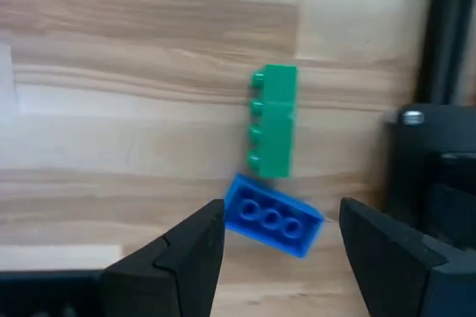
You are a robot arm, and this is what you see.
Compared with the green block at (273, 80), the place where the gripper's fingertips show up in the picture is lower.
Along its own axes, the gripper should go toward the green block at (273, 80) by 0.002 metres to the left and 0.041 metres up.
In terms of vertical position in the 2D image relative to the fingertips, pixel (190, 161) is further up.
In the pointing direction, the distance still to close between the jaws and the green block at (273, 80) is 0.067 metres.
